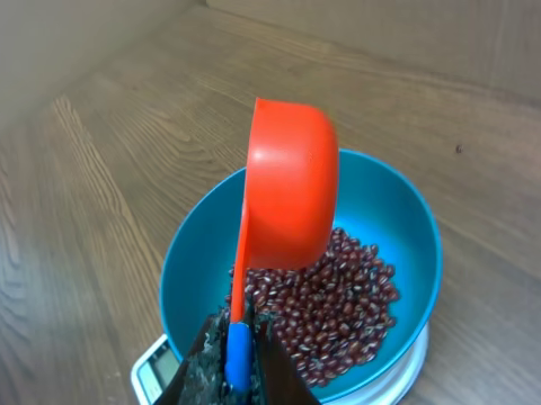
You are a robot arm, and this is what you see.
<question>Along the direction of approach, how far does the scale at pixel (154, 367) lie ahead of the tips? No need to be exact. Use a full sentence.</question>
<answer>The scale at pixel (154, 367) lies ahead of the gripper tips, along the gripper axis, by 0.14m.</answer>
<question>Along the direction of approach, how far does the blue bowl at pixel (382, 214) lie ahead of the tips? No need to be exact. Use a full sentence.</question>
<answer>The blue bowl at pixel (382, 214) lies ahead of the gripper tips, along the gripper axis, by 0.15m.</answer>
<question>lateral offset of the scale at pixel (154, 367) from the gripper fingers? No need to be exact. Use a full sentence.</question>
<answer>In the left-right direction, the scale at pixel (154, 367) is displaced from the claw by 0.08m left.</answer>
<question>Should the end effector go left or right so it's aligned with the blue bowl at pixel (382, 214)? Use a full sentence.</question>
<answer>With the gripper as reference, the blue bowl at pixel (382, 214) sits to the right.</answer>
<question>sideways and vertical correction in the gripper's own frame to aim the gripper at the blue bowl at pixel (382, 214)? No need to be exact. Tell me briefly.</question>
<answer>Go 0.09m right and 0.04m down.</answer>
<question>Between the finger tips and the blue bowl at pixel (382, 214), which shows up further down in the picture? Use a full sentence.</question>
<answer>The finger tips are further down in the picture.</answer>
